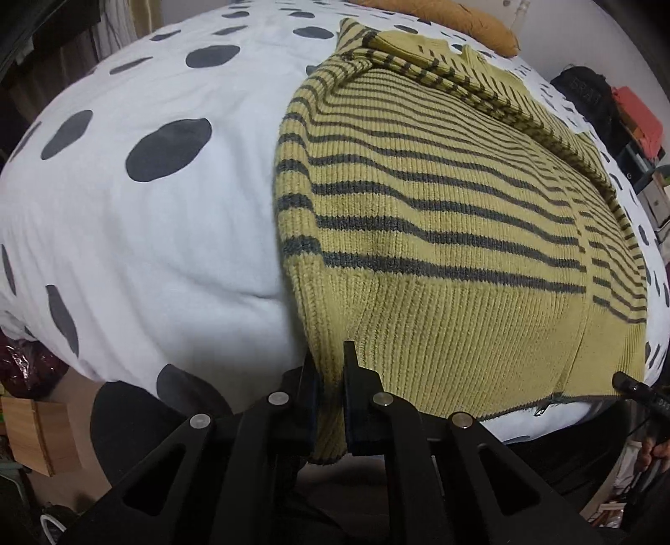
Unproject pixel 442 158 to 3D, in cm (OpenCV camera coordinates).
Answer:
(6.9, -7.7, 13.8)

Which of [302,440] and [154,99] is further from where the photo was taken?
[154,99]

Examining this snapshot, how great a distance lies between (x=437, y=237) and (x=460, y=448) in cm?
10.0

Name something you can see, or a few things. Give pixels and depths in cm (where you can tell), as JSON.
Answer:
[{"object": "sweater", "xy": [440, 234], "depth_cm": 12.3}, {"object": "orange pillow", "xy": [443, 16]}, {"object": "white bedspread", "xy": [125, 234], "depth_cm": 10.5}]

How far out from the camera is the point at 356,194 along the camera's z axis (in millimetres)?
121

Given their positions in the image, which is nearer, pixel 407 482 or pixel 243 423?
pixel 407 482

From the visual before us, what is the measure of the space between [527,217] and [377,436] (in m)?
0.162

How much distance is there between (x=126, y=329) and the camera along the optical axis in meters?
0.093

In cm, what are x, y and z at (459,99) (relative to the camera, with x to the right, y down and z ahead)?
(14.4, -20.3, 21.1)

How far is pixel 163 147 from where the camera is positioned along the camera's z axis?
0.125 meters

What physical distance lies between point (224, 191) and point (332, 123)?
8.0 centimetres

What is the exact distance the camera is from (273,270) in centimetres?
11.5

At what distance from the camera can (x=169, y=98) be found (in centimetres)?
14.5

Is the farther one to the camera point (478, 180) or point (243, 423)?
point (478, 180)

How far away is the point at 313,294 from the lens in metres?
0.101

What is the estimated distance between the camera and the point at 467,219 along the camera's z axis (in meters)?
0.124

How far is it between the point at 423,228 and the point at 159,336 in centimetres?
13.8

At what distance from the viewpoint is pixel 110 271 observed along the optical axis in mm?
97
